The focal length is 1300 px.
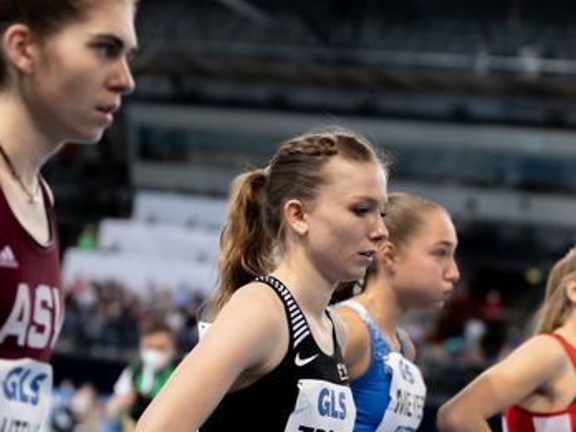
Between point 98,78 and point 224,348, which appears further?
point 224,348

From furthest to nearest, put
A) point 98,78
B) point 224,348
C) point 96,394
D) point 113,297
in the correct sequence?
1. point 113,297
2. point 96,394
3. point 224,348
4. point 98,78

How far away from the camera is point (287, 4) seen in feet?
85.8

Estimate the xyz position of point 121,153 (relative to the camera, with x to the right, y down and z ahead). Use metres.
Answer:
(-3.55, -1.34, 27.91)

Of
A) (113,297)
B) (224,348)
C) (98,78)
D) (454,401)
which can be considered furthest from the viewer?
(113,297)

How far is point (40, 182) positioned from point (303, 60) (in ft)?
78.6

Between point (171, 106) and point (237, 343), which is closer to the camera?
point (237, 343)

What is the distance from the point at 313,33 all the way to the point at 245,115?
2.30m

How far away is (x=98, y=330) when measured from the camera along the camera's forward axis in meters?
19.0

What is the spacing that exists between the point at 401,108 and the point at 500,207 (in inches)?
114

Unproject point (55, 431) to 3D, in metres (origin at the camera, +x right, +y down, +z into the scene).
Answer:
(-3.03, 2.80, 16.97)

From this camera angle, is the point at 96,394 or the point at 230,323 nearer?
the point at 230,323

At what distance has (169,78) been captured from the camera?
25.6 m

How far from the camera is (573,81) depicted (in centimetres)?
2112

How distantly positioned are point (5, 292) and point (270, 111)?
2430 centimetres

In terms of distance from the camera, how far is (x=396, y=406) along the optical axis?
3808 millimetres

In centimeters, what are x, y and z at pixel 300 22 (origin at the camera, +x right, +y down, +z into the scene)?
(25, -393, 2652)

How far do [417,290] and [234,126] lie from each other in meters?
22.8

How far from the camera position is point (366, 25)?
26.2 metres

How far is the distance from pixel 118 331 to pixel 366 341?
51.5 ft

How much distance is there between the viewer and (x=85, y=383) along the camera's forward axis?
59.2 feet

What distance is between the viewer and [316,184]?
295cm

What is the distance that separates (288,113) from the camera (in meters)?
25.9
